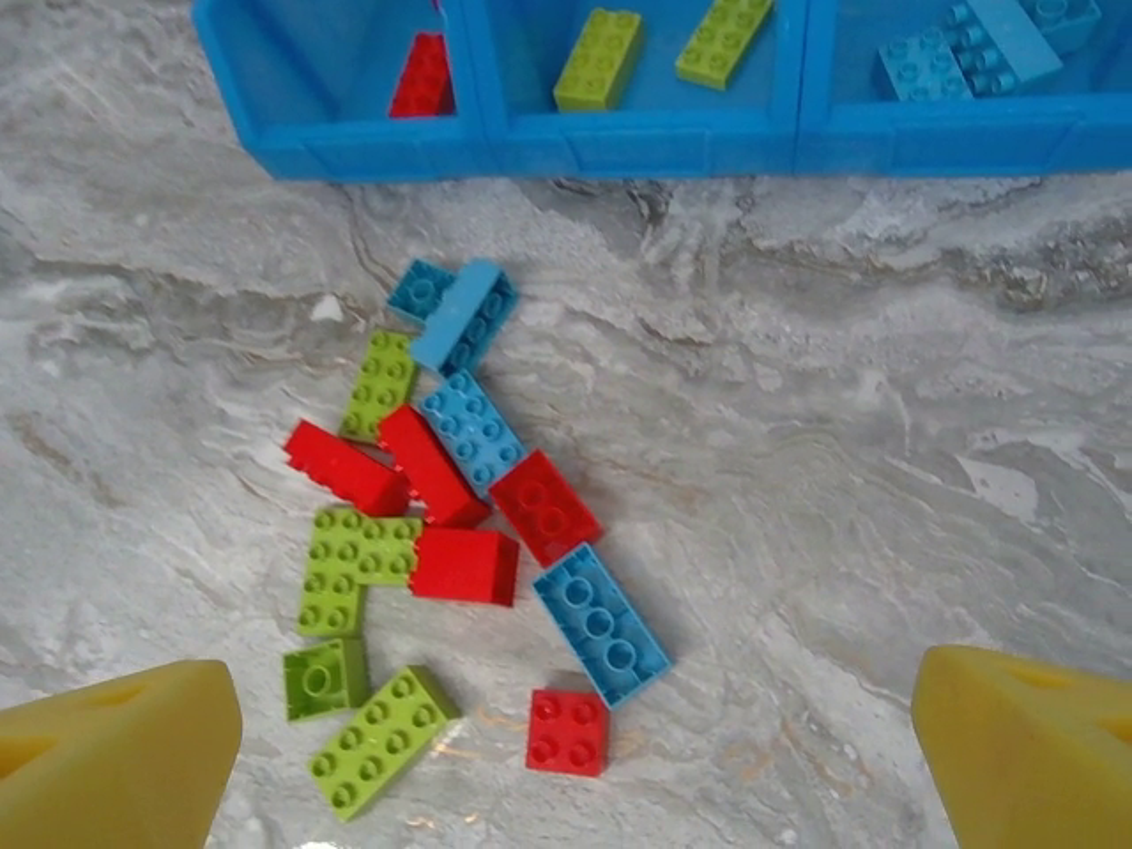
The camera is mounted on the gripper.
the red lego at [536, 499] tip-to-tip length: 47 millimetres.
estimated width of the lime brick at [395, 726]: 32 millimetres.
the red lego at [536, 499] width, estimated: 32 millimetres.
